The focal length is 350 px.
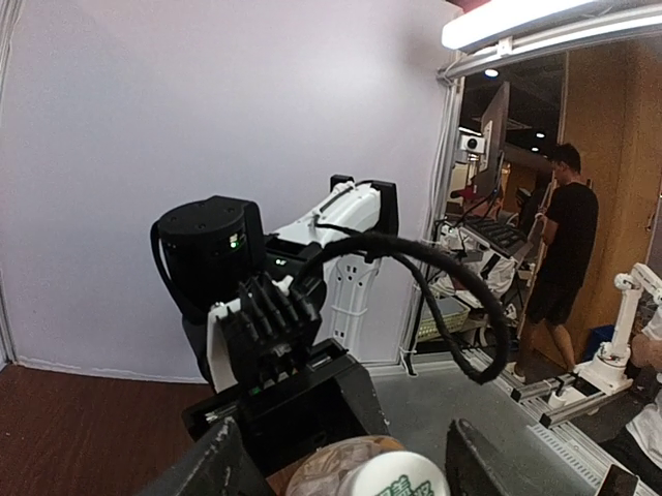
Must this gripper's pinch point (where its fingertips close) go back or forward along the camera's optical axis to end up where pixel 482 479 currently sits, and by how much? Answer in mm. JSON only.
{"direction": "back", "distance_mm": 29}

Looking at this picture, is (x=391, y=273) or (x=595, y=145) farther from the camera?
(x=595, y=145)

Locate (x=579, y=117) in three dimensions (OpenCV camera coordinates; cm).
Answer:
(193.3, -114.0, 220.0)

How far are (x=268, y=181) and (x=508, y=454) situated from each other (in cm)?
71.7

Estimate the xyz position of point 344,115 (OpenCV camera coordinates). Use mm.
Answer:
(9, -292, 672)

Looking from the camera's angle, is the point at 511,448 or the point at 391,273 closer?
the point at 511,448

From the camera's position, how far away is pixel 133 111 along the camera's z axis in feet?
1.820

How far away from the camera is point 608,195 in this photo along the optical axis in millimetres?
2013

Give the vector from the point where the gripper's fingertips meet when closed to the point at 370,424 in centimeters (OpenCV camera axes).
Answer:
(1.4, 3.0, 6.8)

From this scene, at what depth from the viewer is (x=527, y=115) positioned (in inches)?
135.28

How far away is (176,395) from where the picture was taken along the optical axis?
61.9 centimetres

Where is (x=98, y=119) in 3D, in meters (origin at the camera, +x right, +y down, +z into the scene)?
(-0.476, -0.274, 0.536)

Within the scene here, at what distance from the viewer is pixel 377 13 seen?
627 mm

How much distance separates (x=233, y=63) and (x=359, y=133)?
29.6cm

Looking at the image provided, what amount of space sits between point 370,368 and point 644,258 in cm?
257.7

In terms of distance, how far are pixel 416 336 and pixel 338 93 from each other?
591mm

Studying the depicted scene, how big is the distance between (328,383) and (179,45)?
0.681 metres

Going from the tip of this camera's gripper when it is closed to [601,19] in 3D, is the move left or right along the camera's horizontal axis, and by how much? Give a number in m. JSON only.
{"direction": "right", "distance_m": 0.343}

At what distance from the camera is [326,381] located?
0.573ft

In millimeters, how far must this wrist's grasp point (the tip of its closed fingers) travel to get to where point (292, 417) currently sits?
86

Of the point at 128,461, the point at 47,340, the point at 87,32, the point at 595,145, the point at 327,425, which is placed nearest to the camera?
the point at 327,425

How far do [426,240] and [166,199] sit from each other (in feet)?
1.866

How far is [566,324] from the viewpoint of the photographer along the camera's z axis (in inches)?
93.07

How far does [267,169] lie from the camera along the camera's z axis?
2.163 ft

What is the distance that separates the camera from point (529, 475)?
19.20 inches

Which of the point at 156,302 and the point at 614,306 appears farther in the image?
the point at 614,306

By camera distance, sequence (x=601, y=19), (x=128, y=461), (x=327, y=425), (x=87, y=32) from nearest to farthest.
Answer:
(x=327, y=425)
(x=601, y=19)
(x=128, y=461)
(x=87, y=32)
